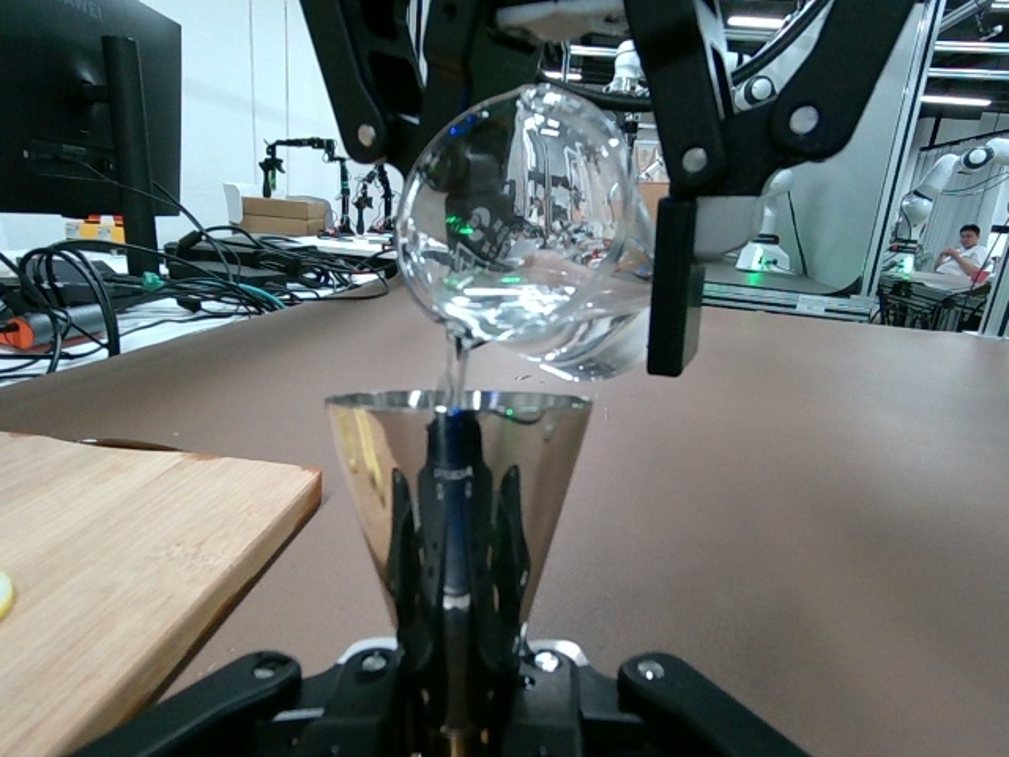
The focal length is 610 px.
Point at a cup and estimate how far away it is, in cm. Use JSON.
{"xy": [521, 235], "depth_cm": 15.0}
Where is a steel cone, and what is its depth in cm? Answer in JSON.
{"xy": [459, 489], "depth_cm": 9.5}
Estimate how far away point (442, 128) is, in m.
0.162
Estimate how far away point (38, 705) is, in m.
0.167
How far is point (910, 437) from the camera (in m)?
0.520
